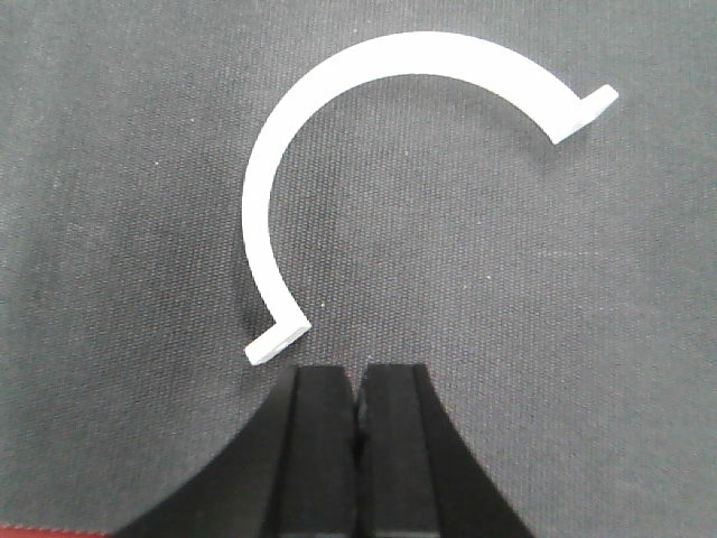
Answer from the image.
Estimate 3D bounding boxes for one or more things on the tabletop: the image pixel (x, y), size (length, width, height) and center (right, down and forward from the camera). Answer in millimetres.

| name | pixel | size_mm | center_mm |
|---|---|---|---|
| white curved plastic part | [546, 100] | [204, 94, 24] | [12, -56, 252] |

